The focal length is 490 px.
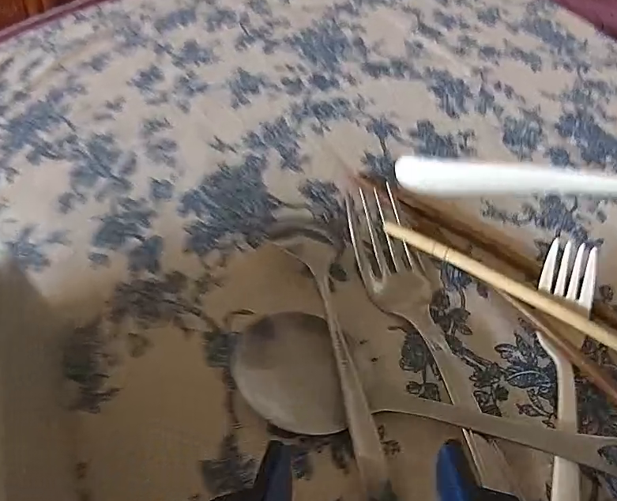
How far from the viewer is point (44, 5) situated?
38.01 inches

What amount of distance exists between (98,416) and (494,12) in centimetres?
49.2

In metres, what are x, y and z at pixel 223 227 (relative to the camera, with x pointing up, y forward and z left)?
(0.011, 0.222, 0.039)

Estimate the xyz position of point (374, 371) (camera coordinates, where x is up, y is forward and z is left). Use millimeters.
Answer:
(-43, 169, -23)

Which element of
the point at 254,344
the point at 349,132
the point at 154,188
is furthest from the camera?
the point at 349,132

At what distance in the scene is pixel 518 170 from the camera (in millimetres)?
153

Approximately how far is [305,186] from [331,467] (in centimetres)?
13.9

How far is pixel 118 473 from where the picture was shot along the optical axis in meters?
0.146

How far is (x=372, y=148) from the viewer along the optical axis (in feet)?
0.855

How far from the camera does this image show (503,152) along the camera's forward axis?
0.260m

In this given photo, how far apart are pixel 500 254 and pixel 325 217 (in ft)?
0.266

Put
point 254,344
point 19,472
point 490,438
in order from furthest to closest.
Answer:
point 254,344
point 490,438
point 19,472

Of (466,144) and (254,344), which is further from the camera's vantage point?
(466,144)

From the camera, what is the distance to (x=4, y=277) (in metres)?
0.139

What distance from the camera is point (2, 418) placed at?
0.351 feet

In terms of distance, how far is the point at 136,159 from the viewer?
0.268m

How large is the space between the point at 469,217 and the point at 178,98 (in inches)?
8.15

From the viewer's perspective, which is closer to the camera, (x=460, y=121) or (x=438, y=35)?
(x=460, y=121)

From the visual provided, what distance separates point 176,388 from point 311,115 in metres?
0.183

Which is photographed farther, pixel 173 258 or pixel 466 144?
pixel 466 144

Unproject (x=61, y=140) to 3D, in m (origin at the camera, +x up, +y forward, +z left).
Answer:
(0.079, 0.292, 0.166)

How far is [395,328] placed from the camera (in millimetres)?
182

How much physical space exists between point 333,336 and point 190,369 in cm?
5.5
